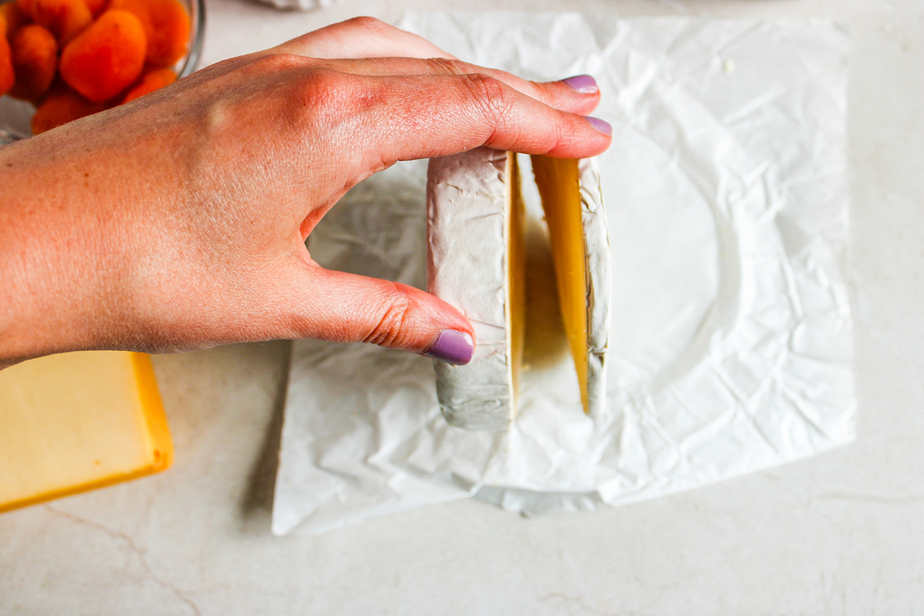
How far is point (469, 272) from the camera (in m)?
0.33
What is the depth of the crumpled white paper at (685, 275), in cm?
41.5
